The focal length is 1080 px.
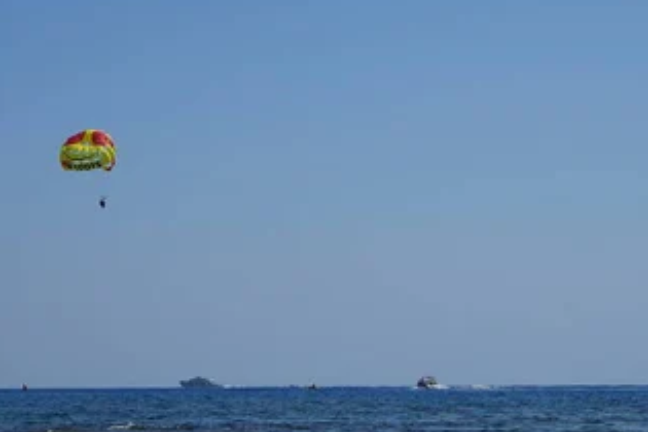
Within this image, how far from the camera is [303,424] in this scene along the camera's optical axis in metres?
54.2

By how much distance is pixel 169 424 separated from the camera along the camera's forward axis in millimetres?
53886

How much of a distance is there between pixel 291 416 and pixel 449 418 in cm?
1097

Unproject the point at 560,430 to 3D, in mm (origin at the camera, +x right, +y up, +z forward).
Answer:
(9868, -9036, 45757)

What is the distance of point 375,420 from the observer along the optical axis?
59.6m

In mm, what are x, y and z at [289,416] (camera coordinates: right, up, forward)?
(-2218, -12712, 67712)

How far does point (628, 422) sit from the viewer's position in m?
53.7

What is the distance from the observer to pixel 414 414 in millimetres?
71015

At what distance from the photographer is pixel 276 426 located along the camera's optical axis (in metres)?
51.9

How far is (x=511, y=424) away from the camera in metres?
53.0

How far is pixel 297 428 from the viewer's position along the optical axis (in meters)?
49.7

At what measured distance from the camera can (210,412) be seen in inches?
2991

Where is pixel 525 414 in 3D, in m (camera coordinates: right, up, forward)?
(12.71, -12.62, 69.03)
